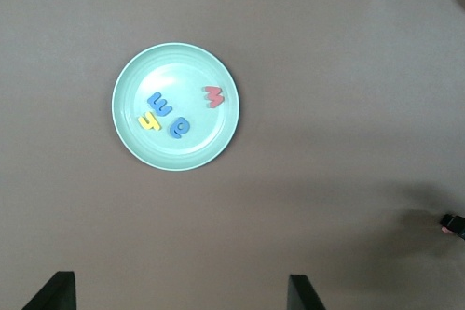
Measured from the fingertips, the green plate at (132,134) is 17.5 inches away.
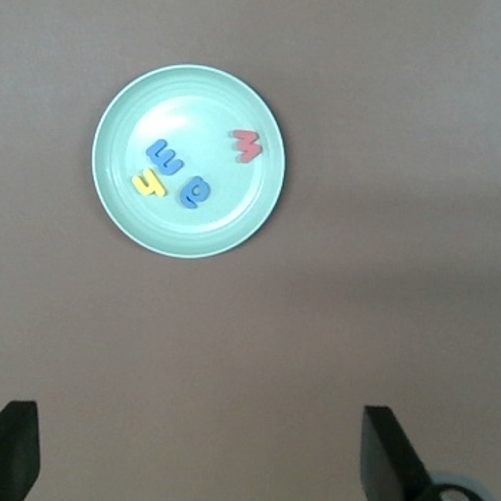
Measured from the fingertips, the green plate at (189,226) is 17.2 inches away.
